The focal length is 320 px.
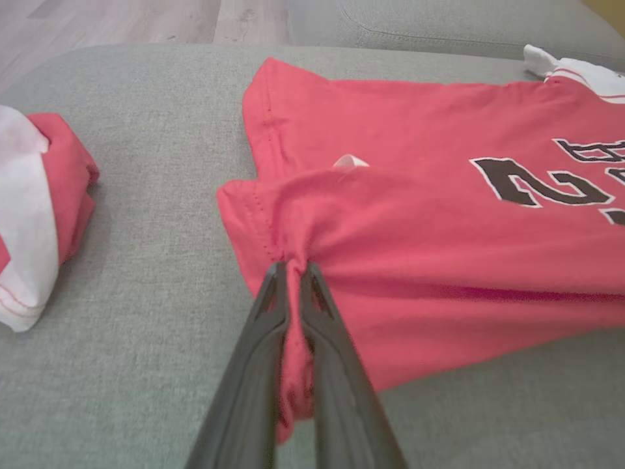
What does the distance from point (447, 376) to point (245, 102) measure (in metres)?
0.205

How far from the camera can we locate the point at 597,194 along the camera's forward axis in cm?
20.2

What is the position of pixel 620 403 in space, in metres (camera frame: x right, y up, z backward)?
(0.143, -0.079, -0.144)

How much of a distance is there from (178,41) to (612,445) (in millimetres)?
1393

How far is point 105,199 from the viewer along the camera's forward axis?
0.181 meters

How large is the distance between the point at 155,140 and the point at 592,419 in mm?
286

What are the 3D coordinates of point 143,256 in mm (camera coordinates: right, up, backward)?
(-88, -12, -159)

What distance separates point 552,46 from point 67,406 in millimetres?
735

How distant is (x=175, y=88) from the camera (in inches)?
10.18

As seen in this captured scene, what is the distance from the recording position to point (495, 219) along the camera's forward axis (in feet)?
0.491

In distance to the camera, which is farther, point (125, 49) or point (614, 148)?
point (125, 49)

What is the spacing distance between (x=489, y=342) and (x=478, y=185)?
0.332 feet

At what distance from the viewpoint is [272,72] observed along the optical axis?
0.790 feet

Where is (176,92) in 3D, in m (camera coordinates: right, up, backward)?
(-0.110, 0.116, -0.254)

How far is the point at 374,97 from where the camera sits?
25.5 centimetres

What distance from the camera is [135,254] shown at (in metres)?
0.160

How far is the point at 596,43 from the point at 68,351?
2.657 feet

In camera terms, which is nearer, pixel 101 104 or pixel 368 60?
pixel 101 104

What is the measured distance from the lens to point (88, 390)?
0.123m

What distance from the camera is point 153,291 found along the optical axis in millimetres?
149

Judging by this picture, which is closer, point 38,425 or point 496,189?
point 38,425

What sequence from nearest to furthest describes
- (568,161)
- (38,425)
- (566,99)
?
(38,425) < (568,161) < (566,99)

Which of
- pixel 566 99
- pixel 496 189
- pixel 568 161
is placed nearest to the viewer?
pixel 496 189
